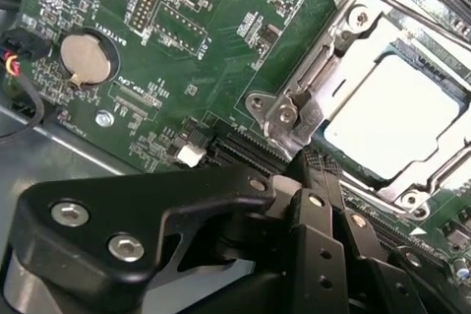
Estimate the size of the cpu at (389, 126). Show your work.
Actual size ≈ 4.3 cm
Edge pixels: (362, 163), (427, 77)
Size in pixels = √((427 − 362)² + (163 − 77)²) = 108 px
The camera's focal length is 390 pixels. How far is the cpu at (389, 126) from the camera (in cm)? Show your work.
Distance from the camera = focal length × actual size ÷ size in pixels = 390 × 4.3 ÷ 108 = 15.5 cm
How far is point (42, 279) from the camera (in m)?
0.068
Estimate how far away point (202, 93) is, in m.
0.164
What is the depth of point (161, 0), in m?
0.145
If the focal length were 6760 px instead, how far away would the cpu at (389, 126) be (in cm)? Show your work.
Distance from the camera = focal length × actual size ÷ size in pixels = 6760 × 4.3 ÷ 108 = 269.1 cm
